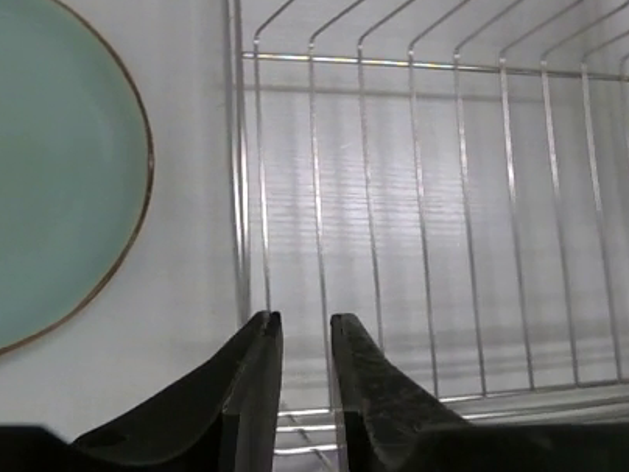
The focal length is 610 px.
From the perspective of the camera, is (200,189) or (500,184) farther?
(500,184)

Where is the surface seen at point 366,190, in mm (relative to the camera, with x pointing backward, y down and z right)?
(-360, -26, 31)

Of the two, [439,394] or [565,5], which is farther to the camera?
[565,5]

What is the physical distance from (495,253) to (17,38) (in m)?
0.294

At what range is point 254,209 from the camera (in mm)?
342

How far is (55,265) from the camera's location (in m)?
0.306

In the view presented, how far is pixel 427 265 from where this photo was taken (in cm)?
35.8

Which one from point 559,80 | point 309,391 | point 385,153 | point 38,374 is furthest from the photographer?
point 559,80

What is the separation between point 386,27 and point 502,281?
0.173 m

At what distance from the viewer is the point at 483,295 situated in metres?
0.365

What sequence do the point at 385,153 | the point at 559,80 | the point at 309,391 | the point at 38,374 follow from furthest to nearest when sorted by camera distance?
the point at 559,80, the point at 385,153, the point at 309,391, the point at 38,374

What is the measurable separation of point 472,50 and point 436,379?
21.1cm

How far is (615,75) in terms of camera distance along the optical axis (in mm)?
408

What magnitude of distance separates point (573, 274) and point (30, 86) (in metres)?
0.334

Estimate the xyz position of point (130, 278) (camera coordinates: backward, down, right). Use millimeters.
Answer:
(-319, 22, -96)

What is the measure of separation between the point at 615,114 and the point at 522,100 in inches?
2.86

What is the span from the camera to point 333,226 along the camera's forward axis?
13.80 inches

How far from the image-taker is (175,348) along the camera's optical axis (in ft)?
1.042

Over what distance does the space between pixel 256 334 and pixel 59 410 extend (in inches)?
8.55

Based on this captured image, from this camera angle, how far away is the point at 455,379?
351mm

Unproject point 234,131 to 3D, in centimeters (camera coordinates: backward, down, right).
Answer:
(-34.7, -5.9, -4.5)

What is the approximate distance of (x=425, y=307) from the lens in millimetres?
355
